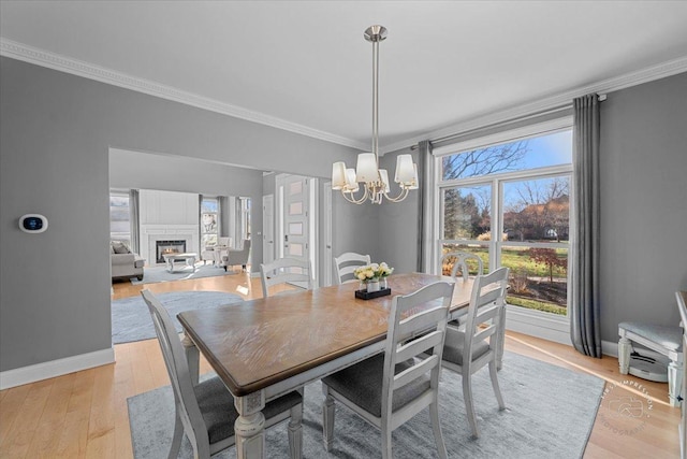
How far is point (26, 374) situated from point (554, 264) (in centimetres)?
510

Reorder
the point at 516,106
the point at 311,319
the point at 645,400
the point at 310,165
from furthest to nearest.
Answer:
1. the point at 310,165
2. the point at 516,106
3. the point at 645,400
4. the point at 311,319

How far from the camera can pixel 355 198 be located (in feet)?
16.2

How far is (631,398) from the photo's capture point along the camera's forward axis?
2088mm

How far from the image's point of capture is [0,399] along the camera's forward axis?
2.04 m

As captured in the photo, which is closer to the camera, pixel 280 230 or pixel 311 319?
pixel 311 319

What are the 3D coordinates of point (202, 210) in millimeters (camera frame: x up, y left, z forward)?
(662, 4840, 9633)

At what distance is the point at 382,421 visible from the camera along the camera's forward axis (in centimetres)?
127

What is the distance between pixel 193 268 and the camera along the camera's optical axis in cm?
793

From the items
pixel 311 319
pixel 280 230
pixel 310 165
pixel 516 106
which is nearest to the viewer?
pixel 311 319

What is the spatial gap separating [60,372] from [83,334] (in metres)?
0.31

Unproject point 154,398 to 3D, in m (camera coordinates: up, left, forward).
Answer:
(-1.25, 1.41, 2.09)

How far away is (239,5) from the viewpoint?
1.77 meters

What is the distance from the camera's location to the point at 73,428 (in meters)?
1.77

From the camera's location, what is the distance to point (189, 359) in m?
1.58

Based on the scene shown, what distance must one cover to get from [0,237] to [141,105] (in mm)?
1538

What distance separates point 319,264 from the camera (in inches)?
190

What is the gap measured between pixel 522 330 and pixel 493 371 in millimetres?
1824

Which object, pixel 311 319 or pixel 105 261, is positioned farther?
pixel 105 261

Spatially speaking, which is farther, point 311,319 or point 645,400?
point 645,400

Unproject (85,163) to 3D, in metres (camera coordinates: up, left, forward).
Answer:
(0.58, 2.30, 2.50)

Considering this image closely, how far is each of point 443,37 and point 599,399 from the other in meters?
2.91

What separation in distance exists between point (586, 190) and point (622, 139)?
54 cm
